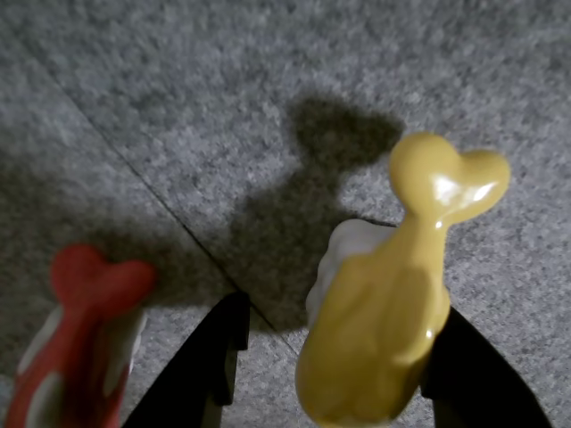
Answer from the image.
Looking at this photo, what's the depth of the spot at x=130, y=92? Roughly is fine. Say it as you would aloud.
eight centimetres
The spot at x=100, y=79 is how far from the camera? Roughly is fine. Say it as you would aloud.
eight centimetres
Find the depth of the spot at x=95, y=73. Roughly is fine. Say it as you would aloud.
eight centimetres
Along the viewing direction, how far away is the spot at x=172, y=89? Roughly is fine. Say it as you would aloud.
eight centimetres
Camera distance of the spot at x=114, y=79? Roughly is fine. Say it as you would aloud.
eight centimetres
